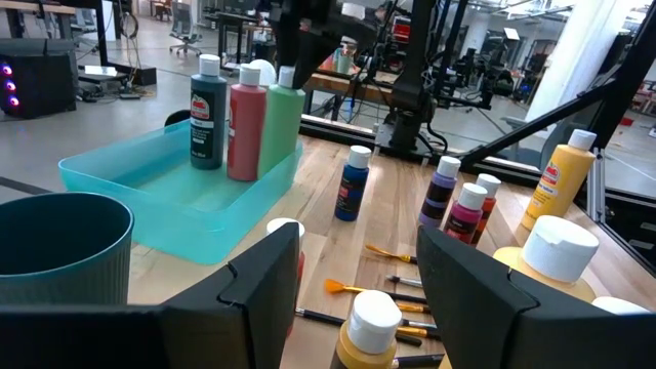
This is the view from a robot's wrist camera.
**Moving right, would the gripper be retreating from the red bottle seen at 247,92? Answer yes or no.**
Yes

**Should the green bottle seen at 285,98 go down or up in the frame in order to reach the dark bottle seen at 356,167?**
Down

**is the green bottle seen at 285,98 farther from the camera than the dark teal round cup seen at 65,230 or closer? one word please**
Farther

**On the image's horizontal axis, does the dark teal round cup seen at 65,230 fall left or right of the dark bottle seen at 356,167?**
Left

